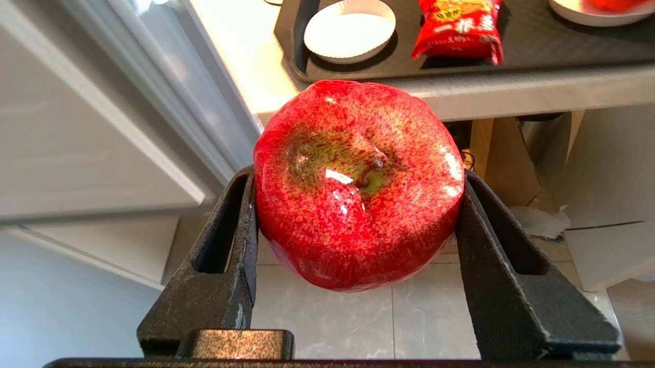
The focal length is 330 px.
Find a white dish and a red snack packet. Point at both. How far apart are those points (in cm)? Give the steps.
White dish: pixel (344, 35), depth ≈ 40.0 cm
Red snack packet: pixel (458, 33), depth ≈ 29.6 cm
Offset across the image ≈ 10.8 cm
Depth offset = 40.0 − 29.6 = 10.4 cm
Distance = √(offset across the image² + depth offset²) = √(10.8² + 10.4²) = 15.0 cm
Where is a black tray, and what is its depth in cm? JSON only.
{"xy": [546, 42], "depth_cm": 32.2}
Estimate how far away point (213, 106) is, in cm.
26.6
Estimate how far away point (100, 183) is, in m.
0.29
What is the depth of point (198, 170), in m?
0.28
